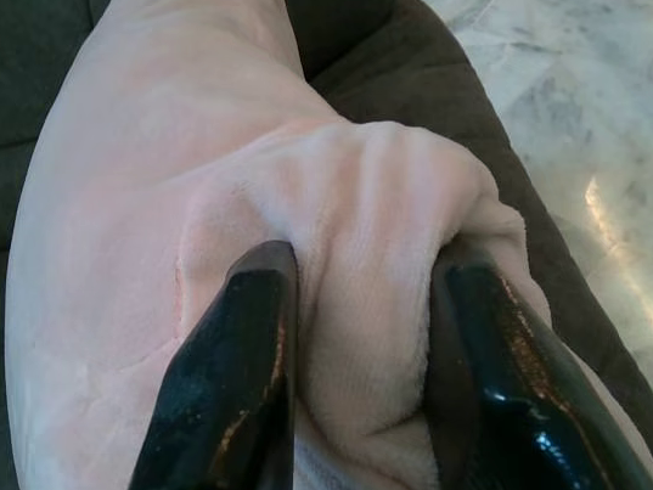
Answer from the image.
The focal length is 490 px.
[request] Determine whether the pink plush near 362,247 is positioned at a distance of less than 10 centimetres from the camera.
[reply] Yep
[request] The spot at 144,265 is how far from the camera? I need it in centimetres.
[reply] Seen from the camera, the spot at 144,265 lies at a depth of 12.3 centimetres.
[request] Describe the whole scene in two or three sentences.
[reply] Two glossy dark gripper fingers press into a soft, pale pink plush-like item, bunching its fabric into folds. The item rests on a dark cushioned surface. A shiny, light-coloured floor with a marbled look is visible at the upper right.
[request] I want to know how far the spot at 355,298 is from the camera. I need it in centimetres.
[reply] As far as I can tell, the spot at 355,298 is 8.1 centimetres from the camera.
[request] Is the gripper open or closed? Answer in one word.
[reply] Open
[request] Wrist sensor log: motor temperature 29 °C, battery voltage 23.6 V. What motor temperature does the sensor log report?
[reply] The motor temperature is 29 °C.
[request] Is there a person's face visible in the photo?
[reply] No, there is no person's face in view.
